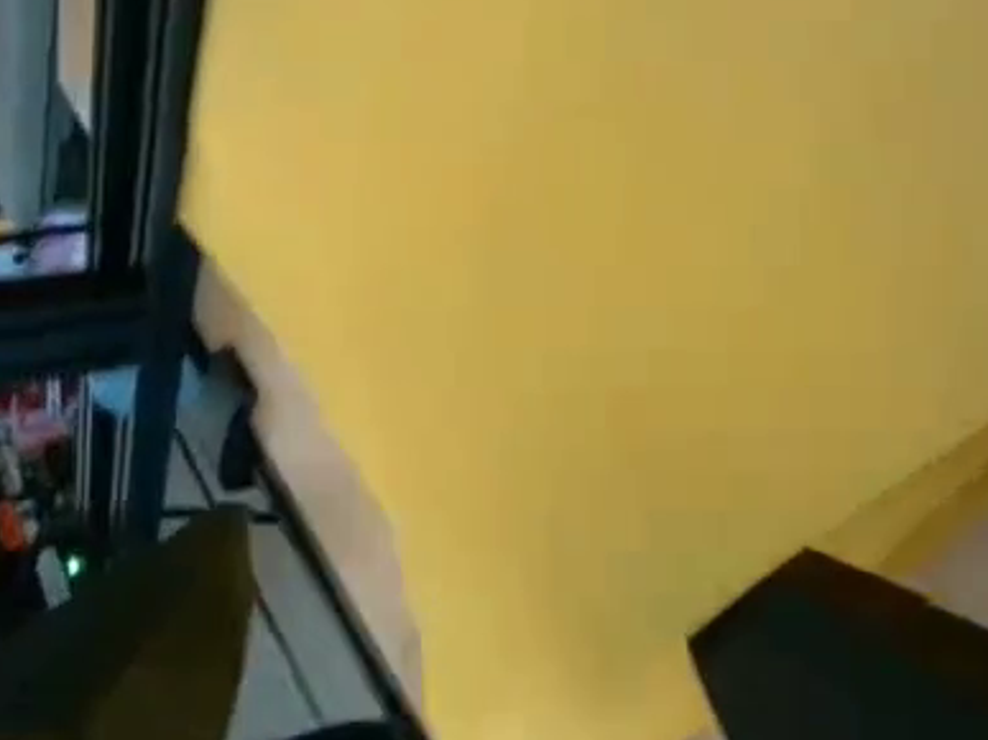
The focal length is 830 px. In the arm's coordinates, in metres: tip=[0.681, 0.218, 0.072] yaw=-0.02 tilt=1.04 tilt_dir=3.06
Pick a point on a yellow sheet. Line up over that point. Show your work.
Yellow sheet: pixel (698, 223)
Spot straight below the gripper: (729, 471)
Offset right in the picture ≈ -0.010 m
Offset up in the picture ≈ 0.038 m
Picture right, in the arm's axes = (cos(yaw), sin(yaw)) = (cos(-0.02), sin(-0.02)) = (1.000, -0.020)
Picture up, in the arm's axes = (-sin(yaw), cos(yaw)) = (0.020, 1.000)
Move = offset right · picture right + offset up · picture up = -0.010 · (1.000, -0.020) + 0.038 · (0.020, 1.000) = (-0.009, 0.038) m
Goal = tip + move = (0.681, 0.218) + (-0.009, 0.038) = (0.672, 0.256) m
Distance to move = √((-0.009)² + 0.038²) = 0.039 m
Already lined up (within 0.02 m)? 0.039 ≥ 0.02, so no
